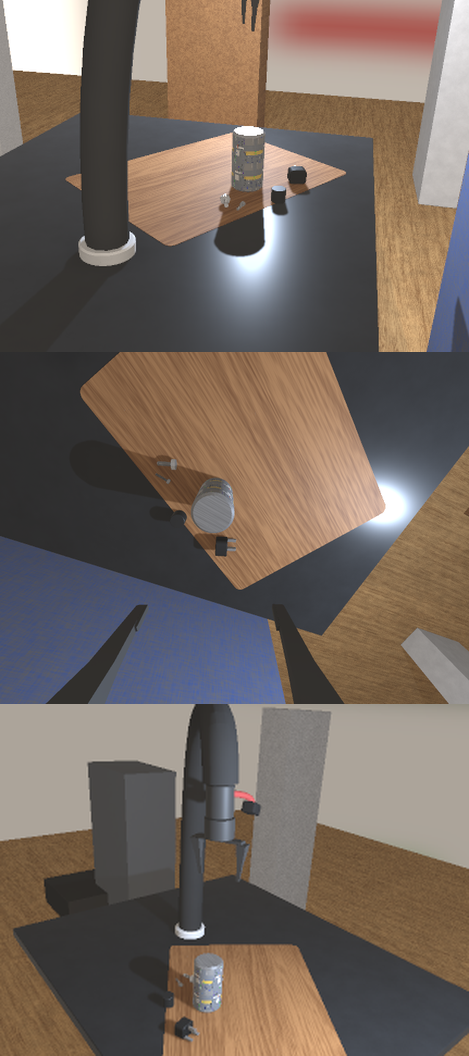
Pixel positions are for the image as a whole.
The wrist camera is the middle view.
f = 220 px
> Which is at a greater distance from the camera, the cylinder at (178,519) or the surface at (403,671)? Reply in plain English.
Out of the cylinder at (178,519) and the surface at (403,671), the one further from the camera is the surface at (403,671).
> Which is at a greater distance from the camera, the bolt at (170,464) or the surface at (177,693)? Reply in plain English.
Out of the bolt at (170,464) and the surface at (177,693), the one further from the camera is the surface at (177,693).
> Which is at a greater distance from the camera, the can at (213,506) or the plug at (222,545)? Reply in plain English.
Out of the can at (213,506) and the plug at (222,545), the one further from the camera is the plug.
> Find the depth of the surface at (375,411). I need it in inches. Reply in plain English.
From the viewpoint of this photo, the surface at (375,411) is 15.6 in away.
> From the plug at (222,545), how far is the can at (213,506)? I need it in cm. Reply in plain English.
Straight-line distance, the plug at (222,545) to the can at (213,506): 14.5 cm.
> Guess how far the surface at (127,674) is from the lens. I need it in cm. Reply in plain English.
The depth of the surface at (127,674) is 56.6 cm.
